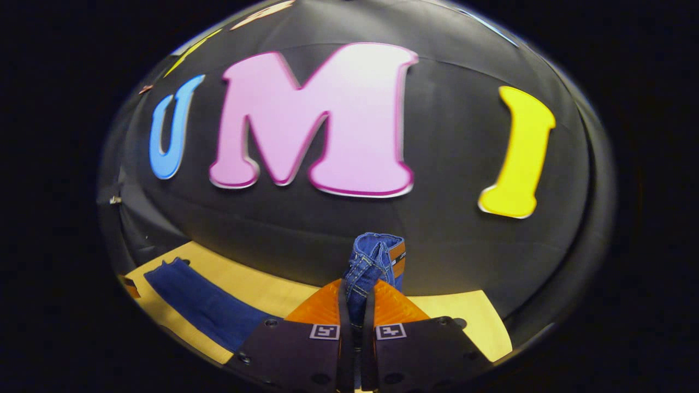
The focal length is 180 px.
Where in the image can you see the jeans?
[371, 262]

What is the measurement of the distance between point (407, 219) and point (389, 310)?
8.82 inches

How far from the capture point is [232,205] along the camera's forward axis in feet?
1.092

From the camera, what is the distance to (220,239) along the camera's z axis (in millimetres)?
400

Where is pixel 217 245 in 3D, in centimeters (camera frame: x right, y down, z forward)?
(-42.1, 16.2, 41.8)

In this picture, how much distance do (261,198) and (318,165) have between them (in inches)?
5.64

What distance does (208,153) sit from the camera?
0.946ft

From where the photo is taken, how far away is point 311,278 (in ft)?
1.268

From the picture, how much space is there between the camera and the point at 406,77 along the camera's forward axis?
0.191 meters

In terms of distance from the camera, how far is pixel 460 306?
0.956 ft

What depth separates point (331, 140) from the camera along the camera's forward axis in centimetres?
24.7

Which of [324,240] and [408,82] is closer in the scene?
[408,82]

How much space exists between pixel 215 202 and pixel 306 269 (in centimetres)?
29.5

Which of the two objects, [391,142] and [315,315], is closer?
[315,315]

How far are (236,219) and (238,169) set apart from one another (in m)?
0.141

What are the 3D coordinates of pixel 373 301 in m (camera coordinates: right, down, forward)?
(0.014, 0.070, 0.091)

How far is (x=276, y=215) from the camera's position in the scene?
0.323 m
